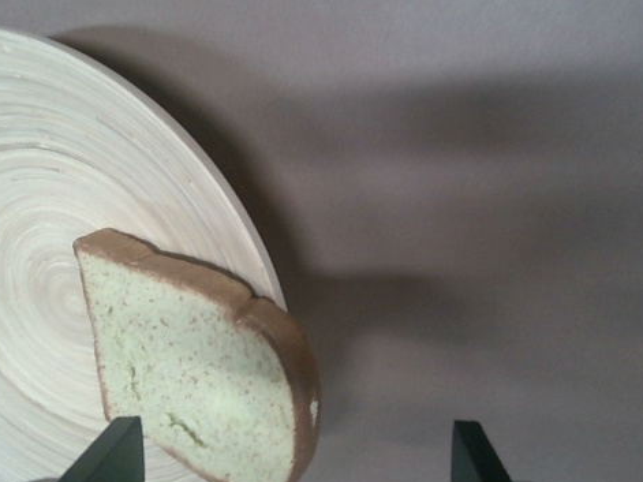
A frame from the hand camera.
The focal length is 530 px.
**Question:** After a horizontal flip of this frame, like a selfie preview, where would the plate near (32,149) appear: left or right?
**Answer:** right

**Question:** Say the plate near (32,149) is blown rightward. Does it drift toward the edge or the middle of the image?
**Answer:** the middle

